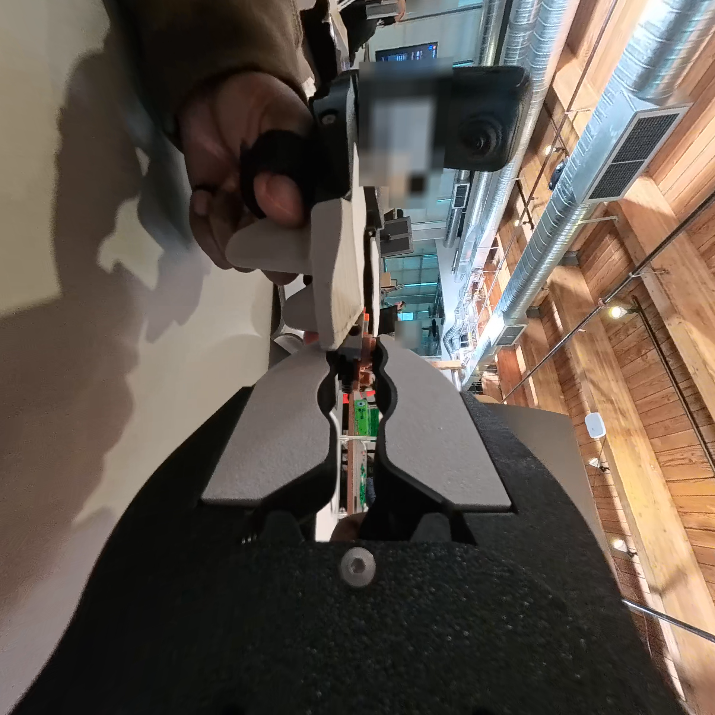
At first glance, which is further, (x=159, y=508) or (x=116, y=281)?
(x=116, y=281)

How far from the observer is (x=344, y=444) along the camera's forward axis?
191.7 cm

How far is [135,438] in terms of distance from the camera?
154 millimetres

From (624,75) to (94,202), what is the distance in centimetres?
324.8

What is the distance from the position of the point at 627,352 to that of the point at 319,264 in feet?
13.96

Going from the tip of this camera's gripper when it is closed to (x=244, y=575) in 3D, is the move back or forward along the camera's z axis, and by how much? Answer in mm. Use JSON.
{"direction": "back", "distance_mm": 96}

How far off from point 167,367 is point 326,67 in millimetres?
465

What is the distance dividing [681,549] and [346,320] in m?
4.14

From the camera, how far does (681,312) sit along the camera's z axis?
2.23m

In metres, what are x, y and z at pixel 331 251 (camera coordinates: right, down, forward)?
(-0.010, -0.039, 0.109)

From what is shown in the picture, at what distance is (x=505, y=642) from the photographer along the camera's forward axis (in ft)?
0.14

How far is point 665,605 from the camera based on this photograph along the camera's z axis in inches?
97.81

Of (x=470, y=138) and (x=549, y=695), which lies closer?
(x=549, y=695)

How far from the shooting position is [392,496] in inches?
2.87

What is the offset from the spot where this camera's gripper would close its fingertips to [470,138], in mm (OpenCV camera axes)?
(62, -112, 21)

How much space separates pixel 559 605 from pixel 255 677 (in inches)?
1.79

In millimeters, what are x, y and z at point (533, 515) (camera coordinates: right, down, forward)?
(37, 33, 62)

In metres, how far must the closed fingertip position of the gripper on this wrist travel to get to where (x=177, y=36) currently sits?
0.18

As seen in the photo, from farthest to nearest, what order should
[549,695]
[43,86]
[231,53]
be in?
[231,53], [43,86], [549,695]

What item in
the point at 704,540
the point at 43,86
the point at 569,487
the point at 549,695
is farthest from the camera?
the point at 704,540

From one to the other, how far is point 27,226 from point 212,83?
11.4 cm

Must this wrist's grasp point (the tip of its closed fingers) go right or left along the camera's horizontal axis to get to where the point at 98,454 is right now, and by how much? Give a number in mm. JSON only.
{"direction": "left", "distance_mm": 116}

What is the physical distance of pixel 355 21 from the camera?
117.13 inches

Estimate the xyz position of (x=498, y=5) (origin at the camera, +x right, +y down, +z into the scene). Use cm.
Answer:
(208.5, -520.2, 443.7)

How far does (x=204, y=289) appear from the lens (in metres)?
0.22

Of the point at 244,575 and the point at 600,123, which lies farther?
the point at 600,123

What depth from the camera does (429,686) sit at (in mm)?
39
